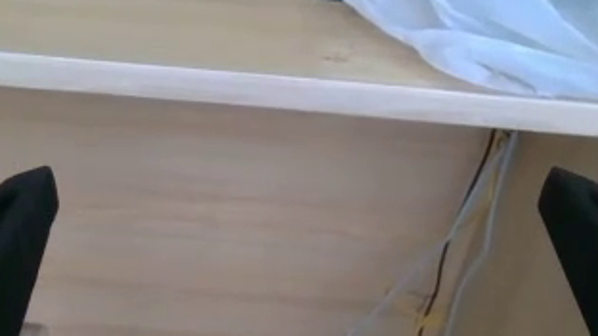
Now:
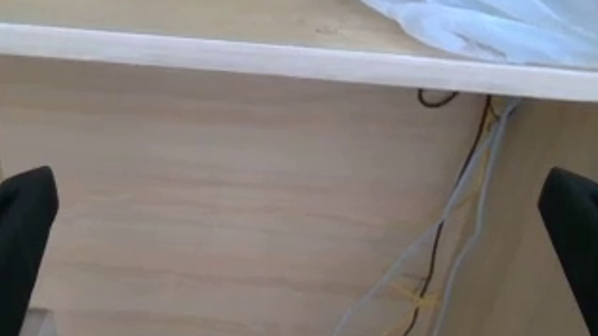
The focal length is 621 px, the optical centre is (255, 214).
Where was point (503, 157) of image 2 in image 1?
[514, 174]
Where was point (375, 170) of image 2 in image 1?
[380, 186]
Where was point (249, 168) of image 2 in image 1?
[249, 183]
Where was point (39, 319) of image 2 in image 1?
[32, 335]
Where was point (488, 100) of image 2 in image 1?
hidden
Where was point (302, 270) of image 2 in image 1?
[304, 286]
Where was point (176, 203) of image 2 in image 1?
[174, 218]
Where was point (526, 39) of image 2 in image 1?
[559, 71]
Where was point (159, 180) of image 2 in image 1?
[156, 195]
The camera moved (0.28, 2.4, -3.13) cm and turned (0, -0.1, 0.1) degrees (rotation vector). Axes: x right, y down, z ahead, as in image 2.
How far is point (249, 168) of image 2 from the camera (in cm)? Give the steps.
In image 1: (249, 183)
Lens distortion: small
Without the rotation = (249, 183) rotated by (0, 0.1, -0.1) degrees = (250, 183)
Parallax in y = 183 - 168 = 15 px
Pixels from centre = 183 - 214 = -31 px
Depth = (focal length × move down - pixels from centre × move ahead) / parallax = (621 × 2.4 - (-31) × (-3.13)) / 15 = (1490.4 - 97.03) / 15 = 1393.37 / 15 = 92.9 cm
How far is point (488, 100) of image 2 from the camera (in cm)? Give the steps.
In image 1: hidden, so can't triangulate
Depth ≈ 82.7 cm
